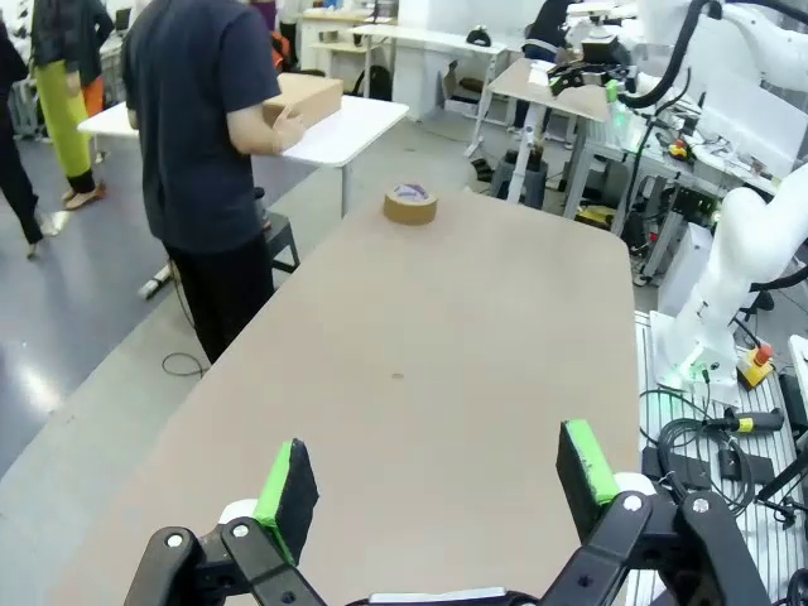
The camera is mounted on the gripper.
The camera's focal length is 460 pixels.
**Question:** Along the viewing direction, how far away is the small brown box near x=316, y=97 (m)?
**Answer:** ~1.303 m

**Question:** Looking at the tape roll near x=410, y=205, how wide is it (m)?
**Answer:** ~0.104 m

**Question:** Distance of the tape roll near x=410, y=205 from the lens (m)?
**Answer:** ~0.880 m

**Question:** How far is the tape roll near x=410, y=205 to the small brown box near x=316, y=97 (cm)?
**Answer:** ~68.1 cm

